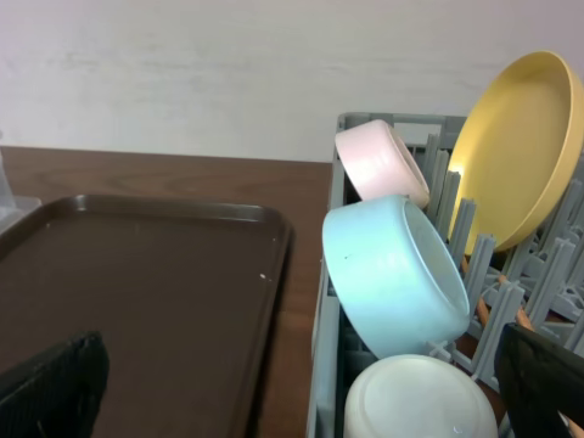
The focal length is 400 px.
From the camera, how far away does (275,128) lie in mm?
596

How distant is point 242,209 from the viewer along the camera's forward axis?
46.6 cm

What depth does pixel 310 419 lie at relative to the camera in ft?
0.52

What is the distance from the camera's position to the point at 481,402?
152mm

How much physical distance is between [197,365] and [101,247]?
0.654 ft

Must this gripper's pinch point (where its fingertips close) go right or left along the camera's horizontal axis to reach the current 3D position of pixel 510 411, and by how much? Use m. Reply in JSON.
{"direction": "right", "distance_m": 0.050}

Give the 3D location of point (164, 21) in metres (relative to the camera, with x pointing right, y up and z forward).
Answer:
(-0.175, 0.272, 0.539)

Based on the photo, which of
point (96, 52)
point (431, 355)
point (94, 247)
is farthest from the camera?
point (96, 52)

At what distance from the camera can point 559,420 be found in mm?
79

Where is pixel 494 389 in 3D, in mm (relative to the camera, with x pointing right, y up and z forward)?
(140, -118, 270)

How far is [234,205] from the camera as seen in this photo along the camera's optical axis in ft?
1.54

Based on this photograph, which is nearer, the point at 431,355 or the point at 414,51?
the point at 431,355

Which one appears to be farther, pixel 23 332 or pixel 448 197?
pixel 448 197

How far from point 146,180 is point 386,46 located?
37.5cm

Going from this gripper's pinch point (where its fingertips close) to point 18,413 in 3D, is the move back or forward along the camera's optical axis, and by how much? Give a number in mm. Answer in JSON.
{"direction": "back", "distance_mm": 28}

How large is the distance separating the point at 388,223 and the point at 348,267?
3.7 centimetres

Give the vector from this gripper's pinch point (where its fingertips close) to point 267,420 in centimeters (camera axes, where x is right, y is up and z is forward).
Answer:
(-1.6, -9.6, 16.0)

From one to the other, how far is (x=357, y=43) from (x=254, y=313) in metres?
0.39

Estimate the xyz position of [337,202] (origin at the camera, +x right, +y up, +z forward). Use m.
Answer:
(0.036, 0.013, 0.315)

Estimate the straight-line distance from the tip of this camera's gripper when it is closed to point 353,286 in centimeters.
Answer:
13.1

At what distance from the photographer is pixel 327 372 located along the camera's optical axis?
0.17 metres

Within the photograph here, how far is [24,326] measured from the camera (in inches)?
12.67

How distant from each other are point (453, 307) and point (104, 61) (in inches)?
22.96

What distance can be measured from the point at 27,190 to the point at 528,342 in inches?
23.98

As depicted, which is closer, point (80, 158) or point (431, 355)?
point (431, 355)

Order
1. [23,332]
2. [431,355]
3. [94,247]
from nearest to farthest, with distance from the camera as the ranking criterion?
1. [431,355]
2. [23,332]
3. [94,247]

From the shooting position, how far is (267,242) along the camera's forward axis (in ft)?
1.40
